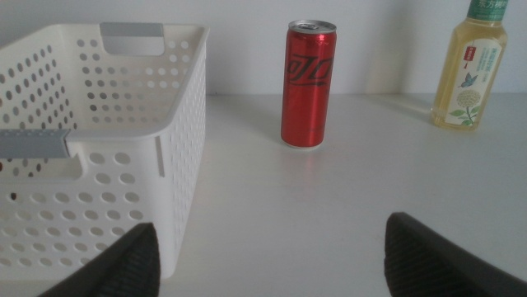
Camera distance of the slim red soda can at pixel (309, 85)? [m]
0.416

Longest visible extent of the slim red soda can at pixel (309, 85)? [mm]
151

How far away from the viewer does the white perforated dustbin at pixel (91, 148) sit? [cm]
21.8

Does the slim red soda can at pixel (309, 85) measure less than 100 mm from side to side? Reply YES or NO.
YES

